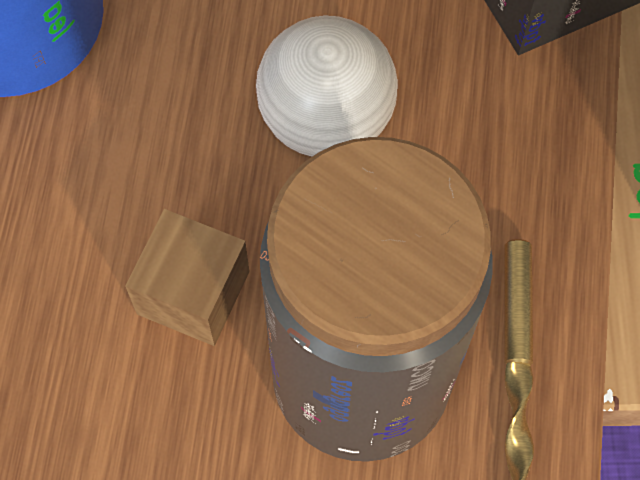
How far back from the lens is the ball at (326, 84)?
Around 49.1 cm
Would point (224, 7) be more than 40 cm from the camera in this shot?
Yes
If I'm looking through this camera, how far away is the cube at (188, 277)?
Around 48.3 cm
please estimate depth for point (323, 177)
Around 37.3 cm
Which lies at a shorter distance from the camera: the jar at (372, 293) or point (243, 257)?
The jar at (372, 293)
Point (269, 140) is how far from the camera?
Around 54.2 cm
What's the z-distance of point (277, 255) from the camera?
Around 36.4 cm
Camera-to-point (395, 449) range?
Around 47.6 cm
